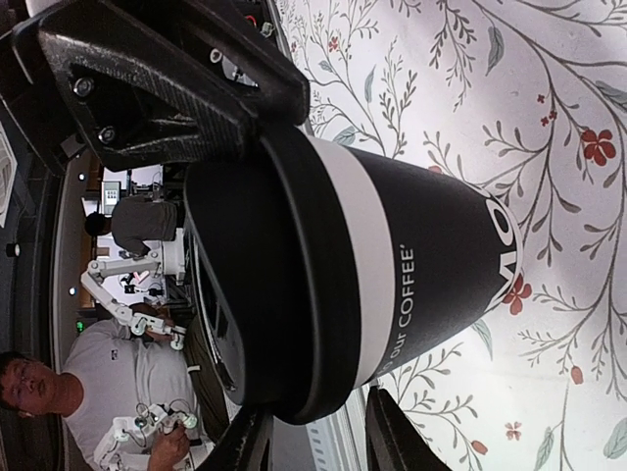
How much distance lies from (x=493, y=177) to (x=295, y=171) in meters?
0.11

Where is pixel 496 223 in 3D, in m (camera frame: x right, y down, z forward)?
(0.068, -0.004, 0.113)

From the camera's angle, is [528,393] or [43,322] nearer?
[528,393]

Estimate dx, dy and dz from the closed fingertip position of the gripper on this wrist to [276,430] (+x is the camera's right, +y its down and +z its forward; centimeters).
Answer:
(-5.2, 20.7, 29.4)

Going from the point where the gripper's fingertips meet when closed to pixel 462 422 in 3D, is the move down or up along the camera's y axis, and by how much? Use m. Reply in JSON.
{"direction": "down", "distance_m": 0.051}

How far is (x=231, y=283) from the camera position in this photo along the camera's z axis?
0.210 feet

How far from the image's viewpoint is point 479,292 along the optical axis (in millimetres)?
101

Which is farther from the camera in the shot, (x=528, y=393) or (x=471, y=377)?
(x=471, y=377)

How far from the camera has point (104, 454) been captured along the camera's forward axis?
664mm

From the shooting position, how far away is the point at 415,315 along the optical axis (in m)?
0.08

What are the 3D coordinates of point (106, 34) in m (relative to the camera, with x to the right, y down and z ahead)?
(-0.055, -0.052, 0.065)

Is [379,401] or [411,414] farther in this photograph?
[411,414]

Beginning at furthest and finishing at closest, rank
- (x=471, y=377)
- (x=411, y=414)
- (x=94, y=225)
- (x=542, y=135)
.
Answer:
(x=94, y=225) → (x=411, y=414) → (x=471, y=377) → (x=542, y=135)

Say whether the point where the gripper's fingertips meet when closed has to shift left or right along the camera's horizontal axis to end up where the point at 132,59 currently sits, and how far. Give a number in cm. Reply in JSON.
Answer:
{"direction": "left", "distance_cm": 4.7}

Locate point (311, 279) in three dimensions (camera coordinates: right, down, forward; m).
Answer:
(-0.001, 0.009, 0.065)

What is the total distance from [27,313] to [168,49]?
504.6 centimetres

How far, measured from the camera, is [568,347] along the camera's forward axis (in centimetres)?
10.5

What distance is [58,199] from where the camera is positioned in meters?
3.87

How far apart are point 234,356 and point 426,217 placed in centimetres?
6.0

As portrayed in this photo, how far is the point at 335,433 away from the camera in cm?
25.9

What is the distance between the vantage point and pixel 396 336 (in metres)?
0.08

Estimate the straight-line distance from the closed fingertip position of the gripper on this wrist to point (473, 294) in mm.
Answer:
60

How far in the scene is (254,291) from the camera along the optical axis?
2.56 inches

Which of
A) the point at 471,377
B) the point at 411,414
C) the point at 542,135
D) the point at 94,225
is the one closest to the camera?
the point at 542,135

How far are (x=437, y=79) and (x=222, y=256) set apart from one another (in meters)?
0.16

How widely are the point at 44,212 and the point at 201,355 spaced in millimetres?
4514

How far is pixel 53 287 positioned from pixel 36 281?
10.52 inches
